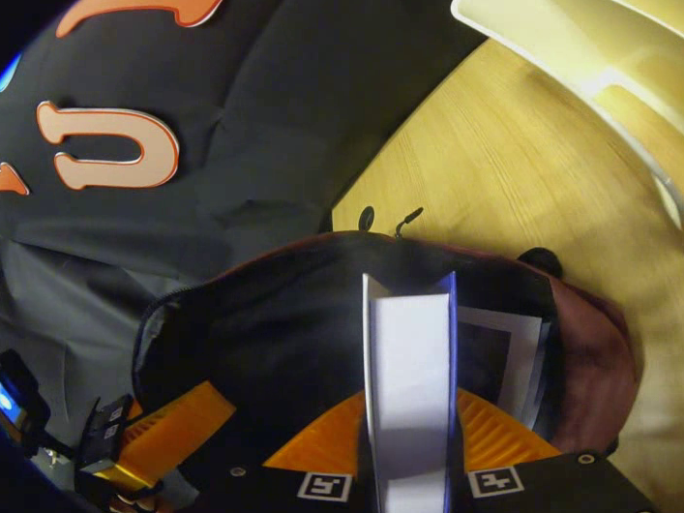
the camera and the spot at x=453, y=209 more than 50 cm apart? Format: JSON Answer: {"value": false}
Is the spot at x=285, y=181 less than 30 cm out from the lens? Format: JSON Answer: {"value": false}
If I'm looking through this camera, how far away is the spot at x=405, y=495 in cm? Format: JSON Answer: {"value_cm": 9.7}
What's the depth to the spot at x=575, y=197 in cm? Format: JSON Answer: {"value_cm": 21.8}
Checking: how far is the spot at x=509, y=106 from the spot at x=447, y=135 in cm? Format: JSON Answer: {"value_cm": 11.5}
